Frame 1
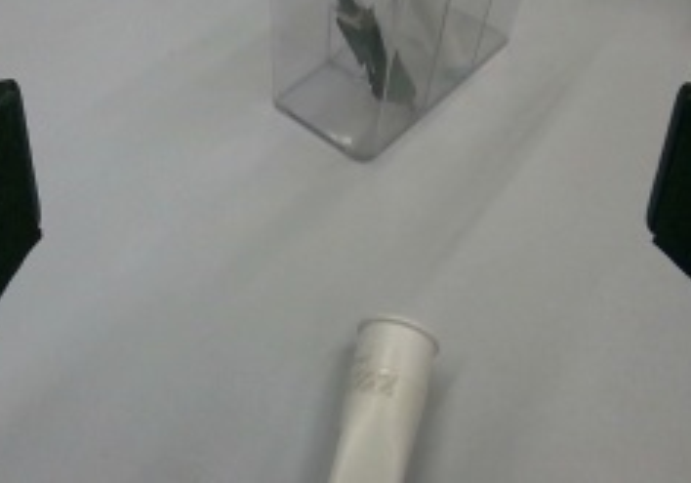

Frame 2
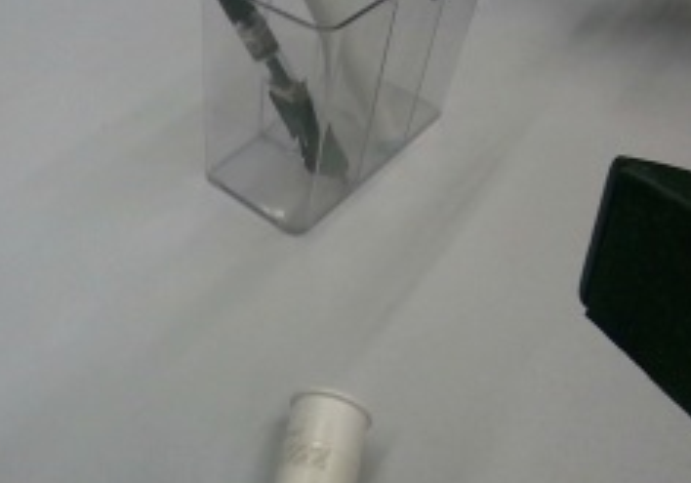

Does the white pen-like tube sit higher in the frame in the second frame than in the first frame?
No.
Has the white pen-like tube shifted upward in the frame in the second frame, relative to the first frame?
No.
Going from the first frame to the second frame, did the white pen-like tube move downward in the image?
Yes.
